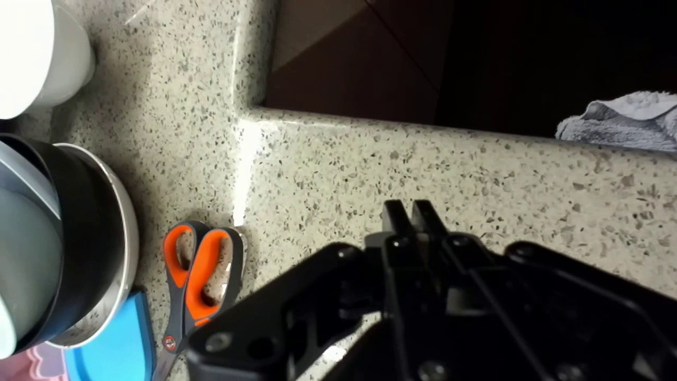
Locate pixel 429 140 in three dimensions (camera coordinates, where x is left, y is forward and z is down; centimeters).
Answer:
(-5.3, 23.3, -3.0)

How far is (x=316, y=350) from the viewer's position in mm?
112

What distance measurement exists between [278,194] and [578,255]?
18.6 cm

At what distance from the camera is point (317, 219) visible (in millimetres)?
262

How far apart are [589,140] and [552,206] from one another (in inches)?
3.68

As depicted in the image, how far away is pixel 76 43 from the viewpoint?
32.3cm

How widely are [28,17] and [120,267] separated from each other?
21.2 centimetres

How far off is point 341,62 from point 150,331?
0.340m

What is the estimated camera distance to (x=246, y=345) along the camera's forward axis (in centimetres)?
8.4

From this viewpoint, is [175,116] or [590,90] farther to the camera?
[590,90]

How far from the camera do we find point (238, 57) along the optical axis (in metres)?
0.294

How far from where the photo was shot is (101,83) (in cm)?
35.8

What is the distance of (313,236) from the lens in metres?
0.263

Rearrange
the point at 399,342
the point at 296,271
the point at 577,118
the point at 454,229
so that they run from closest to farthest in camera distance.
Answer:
the point at 399,342 < the point at 296,271 < the point at 454,229 < the point at 577,118

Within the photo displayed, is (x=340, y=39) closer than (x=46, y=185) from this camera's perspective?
No

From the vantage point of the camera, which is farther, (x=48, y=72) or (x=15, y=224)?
(x=48, y=72)

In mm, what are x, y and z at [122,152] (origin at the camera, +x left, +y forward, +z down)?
(193, 344, -34)

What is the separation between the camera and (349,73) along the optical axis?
484mm

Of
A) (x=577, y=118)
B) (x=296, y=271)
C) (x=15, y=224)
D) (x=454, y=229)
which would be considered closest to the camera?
(x=296, y=271)

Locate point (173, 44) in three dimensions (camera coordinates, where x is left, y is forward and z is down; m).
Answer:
(0.138, 0.321, -0.122)

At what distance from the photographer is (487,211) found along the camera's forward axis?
21.8 cm

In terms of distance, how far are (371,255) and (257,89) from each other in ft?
0.691

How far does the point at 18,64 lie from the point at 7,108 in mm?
37
